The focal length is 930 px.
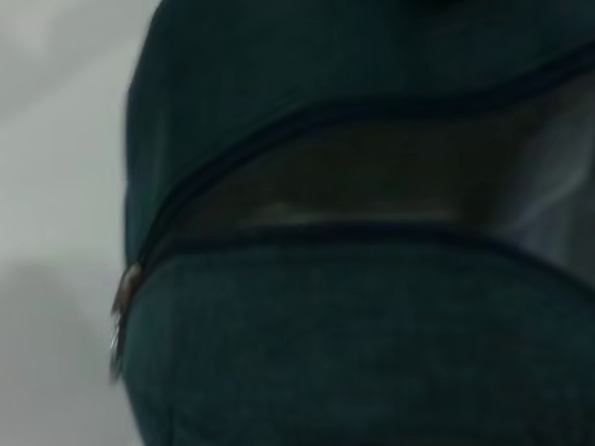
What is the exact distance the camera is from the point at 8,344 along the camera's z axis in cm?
42.0

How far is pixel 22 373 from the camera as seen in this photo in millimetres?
407

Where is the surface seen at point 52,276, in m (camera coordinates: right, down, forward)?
(-0.121, 0.027, 0.452)

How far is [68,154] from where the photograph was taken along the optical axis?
518mm

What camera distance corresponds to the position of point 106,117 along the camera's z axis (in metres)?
0.540

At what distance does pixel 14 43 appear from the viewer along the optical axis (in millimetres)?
591

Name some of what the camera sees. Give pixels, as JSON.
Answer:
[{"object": "bag", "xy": [378, 348]}]

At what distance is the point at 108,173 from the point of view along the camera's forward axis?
19.92 inches

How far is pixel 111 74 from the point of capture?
568mm

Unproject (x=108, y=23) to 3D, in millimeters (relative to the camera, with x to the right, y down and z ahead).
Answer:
(-123, -130, 604)

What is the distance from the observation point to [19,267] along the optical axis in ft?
1.502
